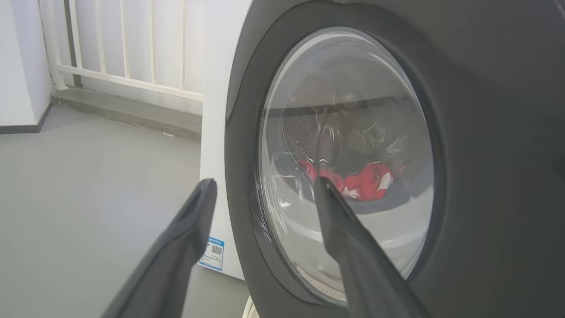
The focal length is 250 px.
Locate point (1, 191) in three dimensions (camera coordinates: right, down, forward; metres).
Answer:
(-1.062, 0.121, 0.827)

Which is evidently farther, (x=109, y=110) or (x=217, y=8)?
(x=109, y=110)

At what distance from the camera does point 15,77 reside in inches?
44.76

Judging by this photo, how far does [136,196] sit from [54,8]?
1.516 meters

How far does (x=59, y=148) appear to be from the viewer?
117.0 cm

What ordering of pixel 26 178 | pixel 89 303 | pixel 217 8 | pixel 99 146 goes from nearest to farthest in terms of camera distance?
1. pixel 217 8
2. pixel 89 303
3. pixel 26 178
4. pixel 99 146

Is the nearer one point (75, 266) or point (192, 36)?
point (75, 266)

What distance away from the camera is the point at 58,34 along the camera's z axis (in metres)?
1.527

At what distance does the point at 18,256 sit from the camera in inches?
24.24

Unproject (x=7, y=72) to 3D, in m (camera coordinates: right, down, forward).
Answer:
(-1.391, -0.443, 1.110)

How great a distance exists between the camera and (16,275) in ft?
1.866

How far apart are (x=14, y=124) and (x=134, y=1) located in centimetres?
95.7

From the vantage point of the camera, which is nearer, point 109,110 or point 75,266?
point 75,266

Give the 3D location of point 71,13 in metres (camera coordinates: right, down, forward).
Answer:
(-1.330, -0.927, 1.440)

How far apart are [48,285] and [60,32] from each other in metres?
1.754

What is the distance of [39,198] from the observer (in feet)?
2.735

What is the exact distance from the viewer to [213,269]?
708 mm

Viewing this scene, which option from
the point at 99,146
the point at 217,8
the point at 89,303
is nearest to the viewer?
the point at 217,8

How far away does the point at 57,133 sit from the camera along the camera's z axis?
4.347ft

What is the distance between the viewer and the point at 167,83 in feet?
5.047

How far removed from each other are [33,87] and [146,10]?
77.3 centimetres

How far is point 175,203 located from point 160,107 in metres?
1.025

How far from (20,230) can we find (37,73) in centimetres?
117.9
